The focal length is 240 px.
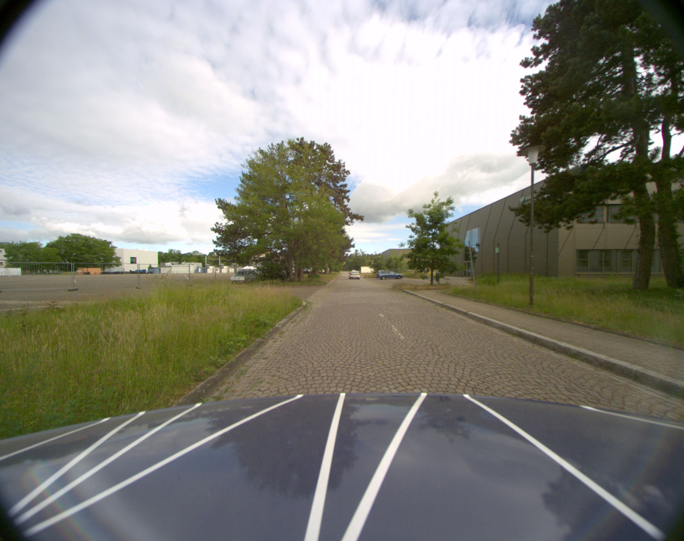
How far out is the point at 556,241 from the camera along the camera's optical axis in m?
21.9

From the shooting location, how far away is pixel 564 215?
1043 cm

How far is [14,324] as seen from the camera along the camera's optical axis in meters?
5.12

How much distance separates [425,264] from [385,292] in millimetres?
3831

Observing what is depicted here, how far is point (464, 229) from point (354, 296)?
31.7 m

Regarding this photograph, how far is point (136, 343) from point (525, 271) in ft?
104

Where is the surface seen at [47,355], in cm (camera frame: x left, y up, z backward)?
(454, -126, -369)

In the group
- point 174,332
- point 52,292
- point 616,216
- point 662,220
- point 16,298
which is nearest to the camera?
point 174,332

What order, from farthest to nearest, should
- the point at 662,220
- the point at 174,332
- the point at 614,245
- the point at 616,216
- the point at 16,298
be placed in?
1. the point at 614,245
2. the point at 16,298
3. the point at 616,216
4. the point at 662,220
5. the point at 174,332

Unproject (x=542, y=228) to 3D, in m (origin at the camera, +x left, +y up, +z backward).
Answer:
(-10.48, 2.32, -12.62)

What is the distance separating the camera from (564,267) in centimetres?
2165

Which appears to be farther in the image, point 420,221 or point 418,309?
point 420,221

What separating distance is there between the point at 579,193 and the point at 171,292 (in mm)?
15471

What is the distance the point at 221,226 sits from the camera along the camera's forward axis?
2787 cm

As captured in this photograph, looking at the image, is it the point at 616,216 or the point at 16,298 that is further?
the point at 16,298

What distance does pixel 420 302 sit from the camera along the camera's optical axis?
12.4 m

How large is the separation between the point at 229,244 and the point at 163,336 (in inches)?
1040

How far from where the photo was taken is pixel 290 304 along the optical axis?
30.4 feet

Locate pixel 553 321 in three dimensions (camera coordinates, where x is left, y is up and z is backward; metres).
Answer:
(-6.01, -1.39, -6.87)

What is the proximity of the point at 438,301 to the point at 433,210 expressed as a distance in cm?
981

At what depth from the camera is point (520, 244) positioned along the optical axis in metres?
26.4

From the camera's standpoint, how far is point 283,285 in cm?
2228

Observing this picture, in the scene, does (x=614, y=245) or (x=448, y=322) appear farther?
(x=614, y=245)
